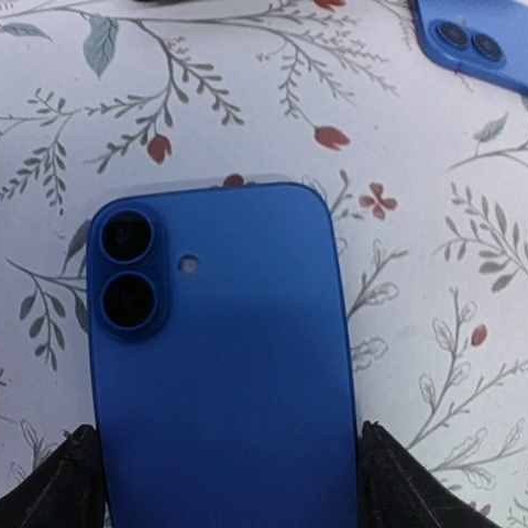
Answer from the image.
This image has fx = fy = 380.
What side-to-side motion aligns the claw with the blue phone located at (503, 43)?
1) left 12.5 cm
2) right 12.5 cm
2) right 12.5 cm
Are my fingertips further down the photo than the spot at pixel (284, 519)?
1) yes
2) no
2) no
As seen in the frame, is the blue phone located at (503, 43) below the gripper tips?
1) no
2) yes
1) no
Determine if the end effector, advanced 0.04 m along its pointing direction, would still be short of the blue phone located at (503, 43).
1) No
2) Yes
2) Yes
